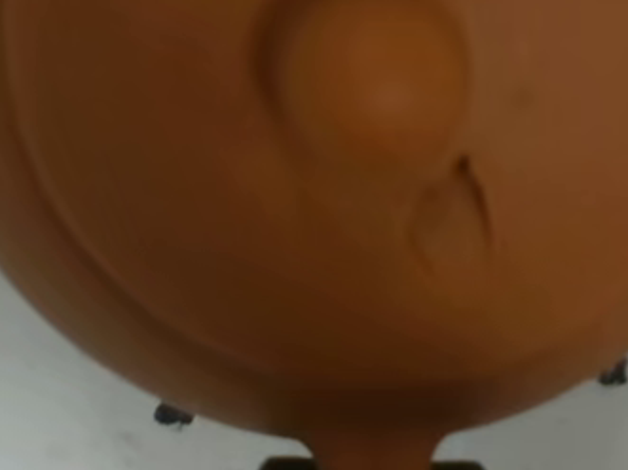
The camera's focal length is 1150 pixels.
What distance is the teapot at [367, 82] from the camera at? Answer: Roughly 0.084 m from the viewpoint.
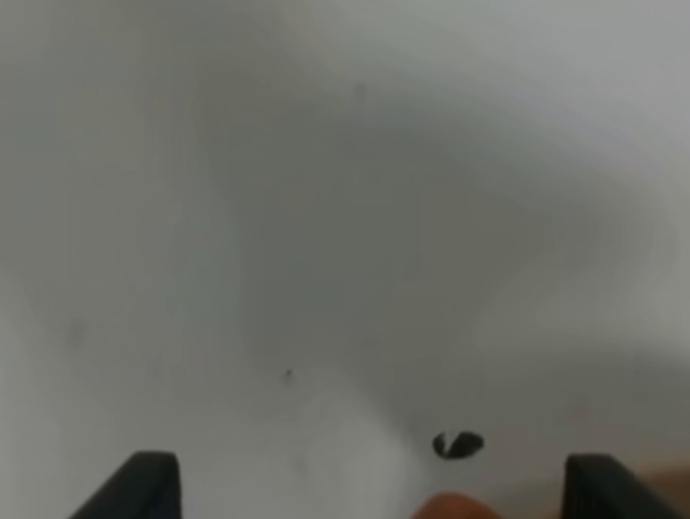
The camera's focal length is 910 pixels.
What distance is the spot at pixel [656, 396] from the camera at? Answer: Roughly 0.175 m from the viewpoint.
